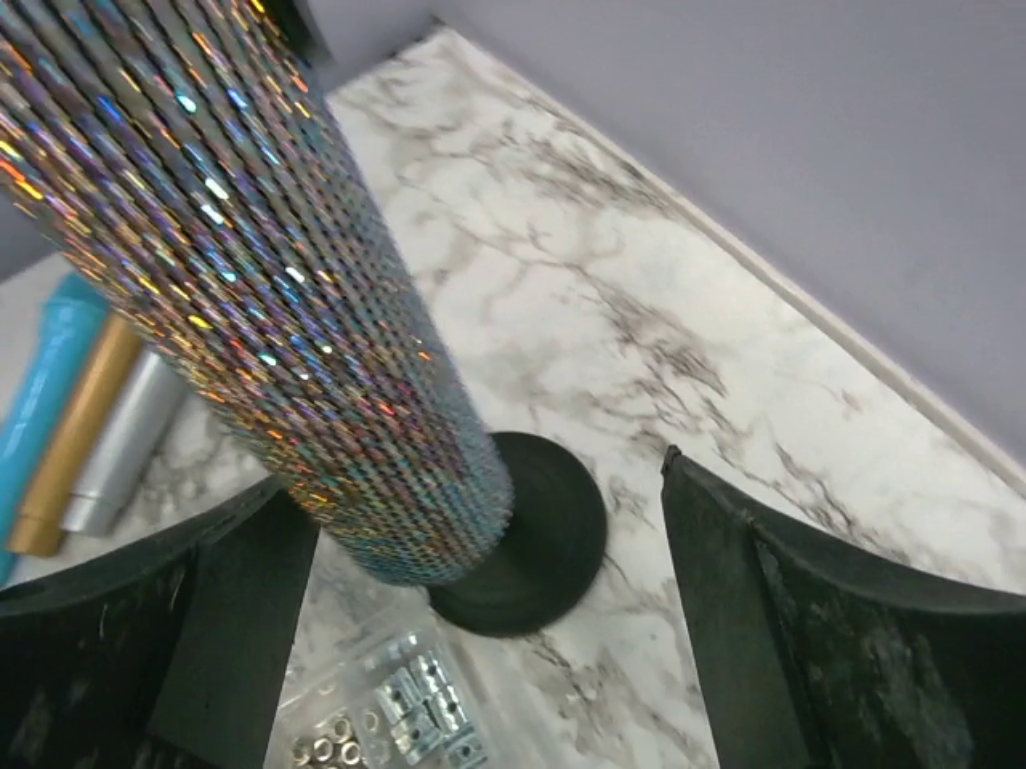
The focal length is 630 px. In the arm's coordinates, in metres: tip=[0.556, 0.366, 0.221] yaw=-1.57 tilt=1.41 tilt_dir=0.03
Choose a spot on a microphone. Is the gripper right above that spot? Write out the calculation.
Microphone: pixel (273, 273)
Spot straight below the gripper: (491, 471)
Gap right in the image ≈ -0.016 m
Gap up in the image ≈ -0.003 m
Image right, in the arm's axes = (cos(yaw), sin(yaw)) = (cos(-1.57), sin(-1.57)) = (0.001, -1.000)
Image up, in the arm's axes = (-sin(yaw), cos(yaw)) = (1.000, 0.001)
Move = gap right × image right + gap up × image up = -0.016 × (0.001, -1.000) + (-0.003) × (1.000, 0.001) = (-0.003, 0.016) m
Goal = tip + move = (0.556, 0.366) + (-0.003, 0.016) = (0.553, 0.382) m
Length of the move = √((-0.003)² + 0.016²) = 0.016 m
Lined up (within 0.02 m)? 0.016 < 0.02, so yes
